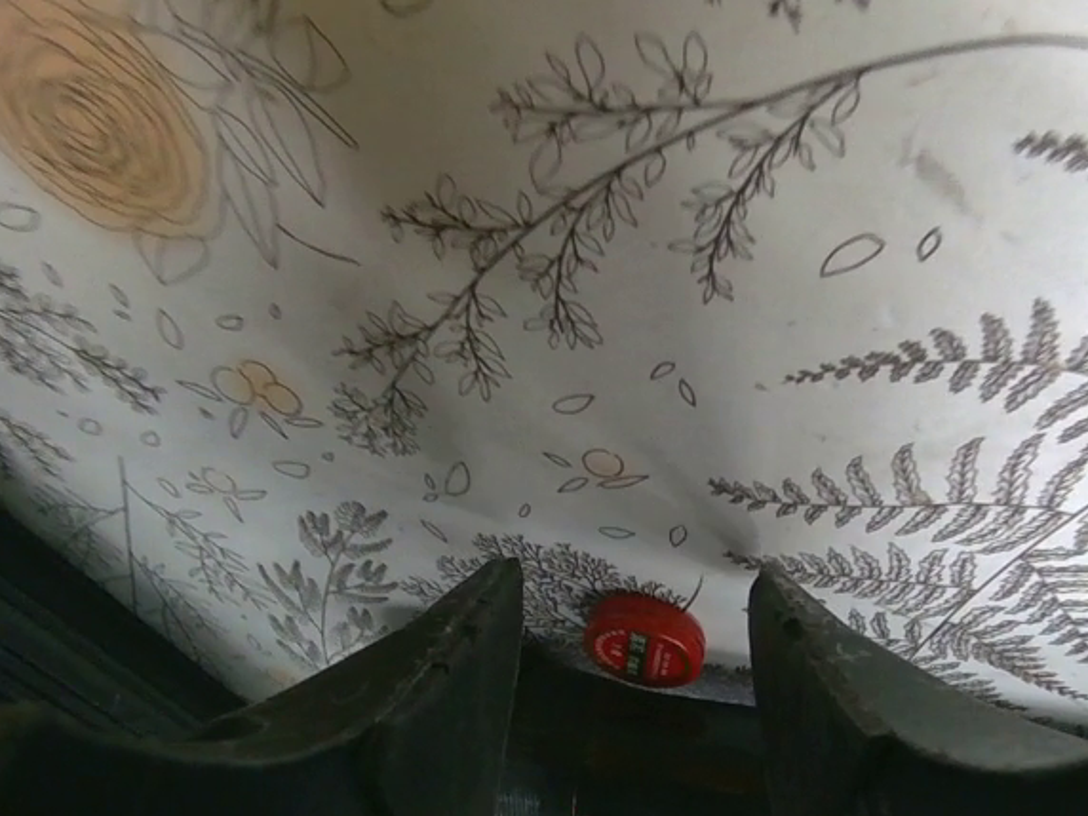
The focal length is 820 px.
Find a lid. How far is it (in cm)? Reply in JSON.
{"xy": [641, 638], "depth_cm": 17.3}
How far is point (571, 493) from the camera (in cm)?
15.2
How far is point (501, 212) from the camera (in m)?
0.110
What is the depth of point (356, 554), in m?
0.190
